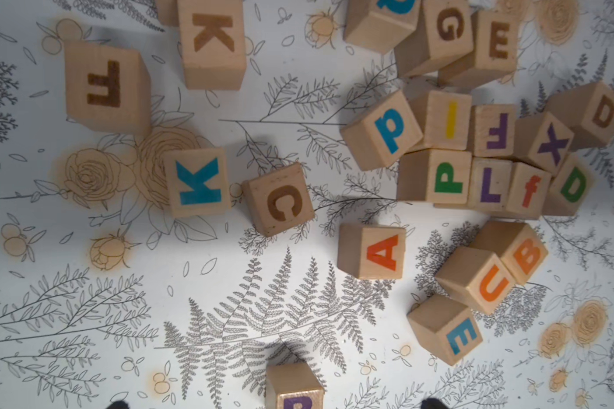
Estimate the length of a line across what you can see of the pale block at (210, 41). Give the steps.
Actual size ≈ 2.9 cm
Opposite edges: (181, 43), (244, 39)
Size in the image = √((244 - 181)² + (43 - 39)²) = 63 px
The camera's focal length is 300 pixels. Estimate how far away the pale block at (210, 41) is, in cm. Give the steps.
Distance from the camera = focal length · actual size / size in the image = 300 · 2.9 / 63 = 13.8 cm
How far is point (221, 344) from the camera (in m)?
0.189
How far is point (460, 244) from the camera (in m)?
0.220
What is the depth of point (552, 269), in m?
0.244
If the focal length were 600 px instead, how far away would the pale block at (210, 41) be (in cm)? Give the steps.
Distance from the camera = focal length · actual size / size in the image = 600 · 2.9 / 63 = 27.6 cm
